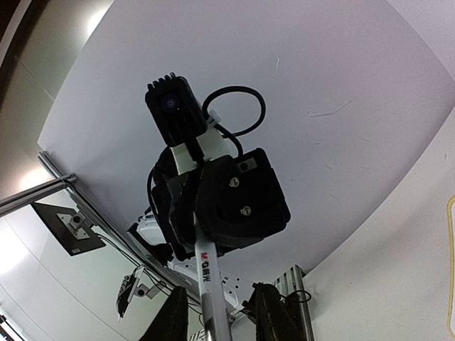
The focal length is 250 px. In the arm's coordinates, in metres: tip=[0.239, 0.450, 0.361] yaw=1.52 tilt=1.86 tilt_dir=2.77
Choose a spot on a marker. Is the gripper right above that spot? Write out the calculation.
Marker: at (207, 274)
Going straight down, the gripper lands at: (227, 293)
Gap right in the picture ≈ 0.001 m
Gap up in the picture ≈ 0.003 m
Picture right, in the arm's axes = (cos(yaw), sin(yaw)) = (cos(1.52), sin(1.52)) = (0.051, 0.999)
Picture up, in the arm's axes = (-sin(yaw), cos(yaw)) = (-0.999, 0.051)
Move = gap right × picture right + gap up × picture up = 0.001 × (0.051, 0.999) + 0.003 × (-0.999, 0.051) = (-0.003, 0.001) m
Goal = tip + move = (0.239, 0.450) + (-0.003, 0.001) = (0.236, 0.451) m
Distance to move = √((-0.003)² + 0.001²) = 0.003 m
Lined up (within 0.02 m)? 0.003 < 0.02, so yes
